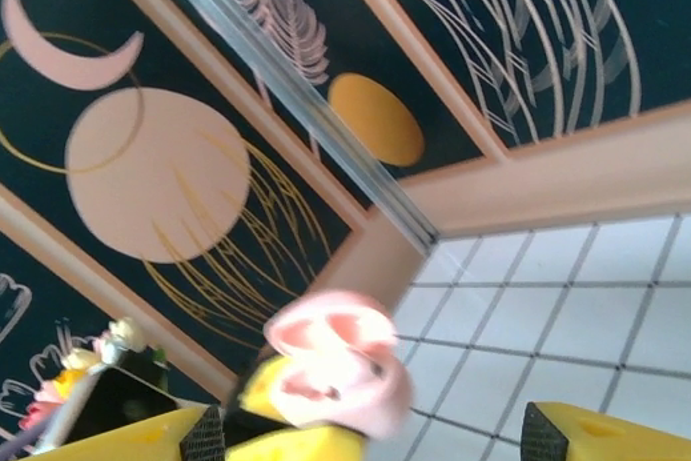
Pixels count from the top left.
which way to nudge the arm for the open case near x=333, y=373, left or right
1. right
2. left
2
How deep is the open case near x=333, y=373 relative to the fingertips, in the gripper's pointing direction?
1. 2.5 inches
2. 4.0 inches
1
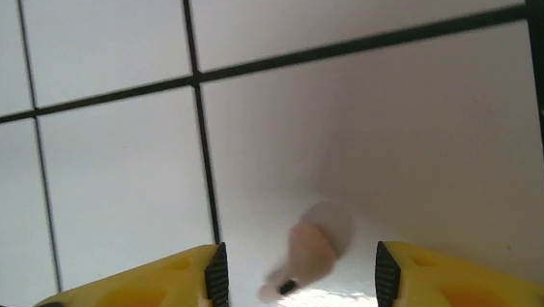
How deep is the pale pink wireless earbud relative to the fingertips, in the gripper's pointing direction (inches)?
0.7 inches
